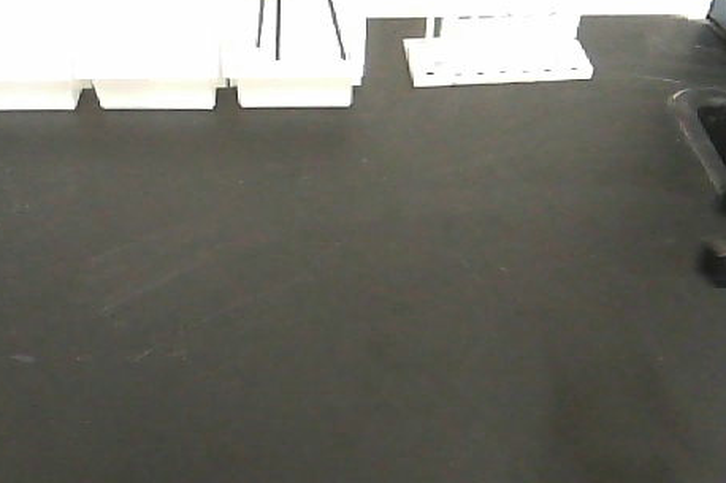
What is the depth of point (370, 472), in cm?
59.7
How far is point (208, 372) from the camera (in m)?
0.66
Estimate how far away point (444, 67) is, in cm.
94.0
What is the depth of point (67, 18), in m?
0.85
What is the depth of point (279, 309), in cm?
70.7
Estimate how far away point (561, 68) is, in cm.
94.8
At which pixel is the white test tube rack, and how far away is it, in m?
(473, 48), 0.940 m
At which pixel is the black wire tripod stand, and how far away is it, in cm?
(333, 11), 102.4 cm
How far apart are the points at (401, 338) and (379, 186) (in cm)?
21.2
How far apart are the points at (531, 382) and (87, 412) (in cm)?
36.6
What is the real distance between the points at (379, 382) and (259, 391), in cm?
10.1
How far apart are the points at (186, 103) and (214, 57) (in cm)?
7.0
